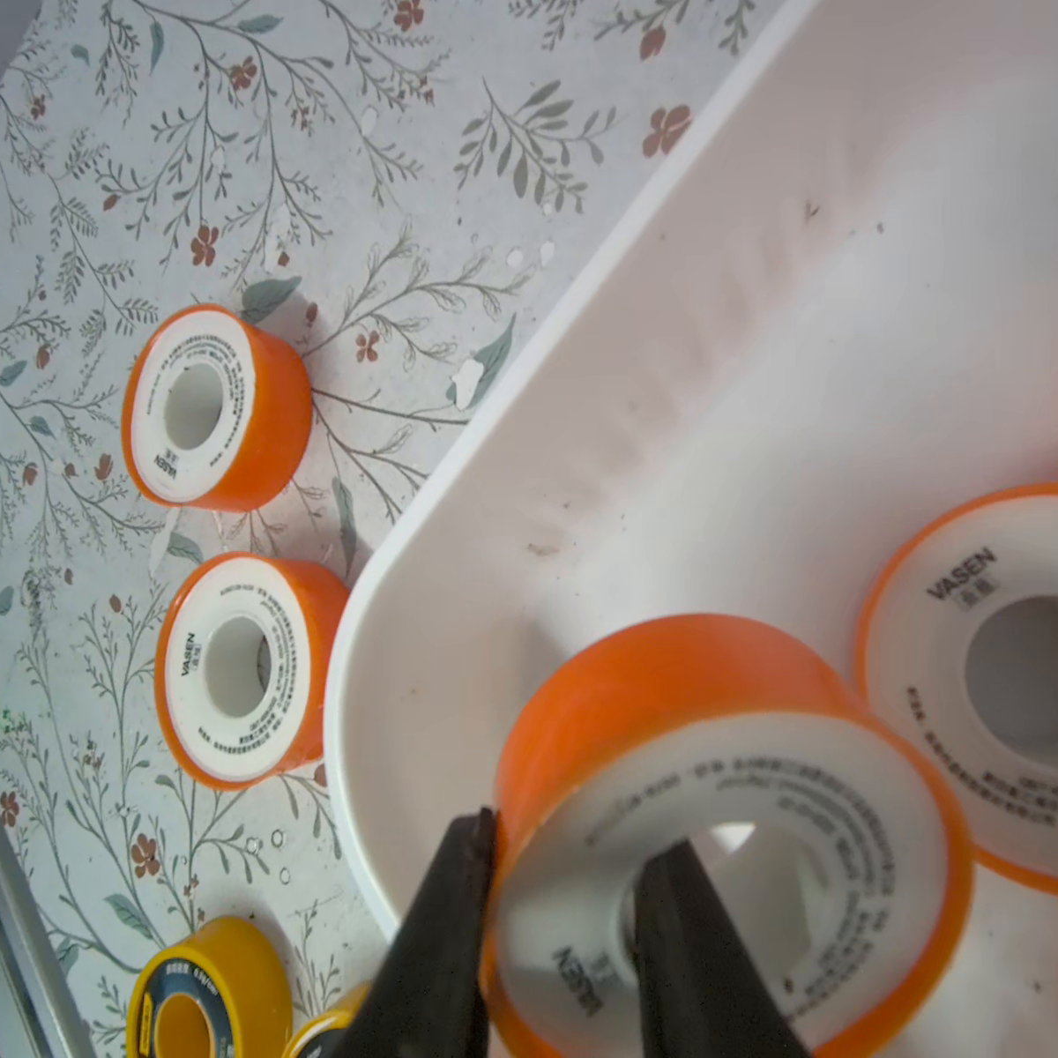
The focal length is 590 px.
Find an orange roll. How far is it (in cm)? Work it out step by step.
Position in the image: (215, 391)
Edges: (209, 508), (226, 310)
Size in pixels = √((226 − 209)² + (508 − 310)²) = 199 px
True size ≈ 6.8 cm
Depth = focal length × true size / size in pixels = 590 × 6.8 / 199 = 20.2 cm
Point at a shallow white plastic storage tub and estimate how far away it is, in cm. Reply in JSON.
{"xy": [809, 358], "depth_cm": 16.0}
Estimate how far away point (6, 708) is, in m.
0.280
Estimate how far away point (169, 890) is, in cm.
22.9
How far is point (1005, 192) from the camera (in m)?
0.147
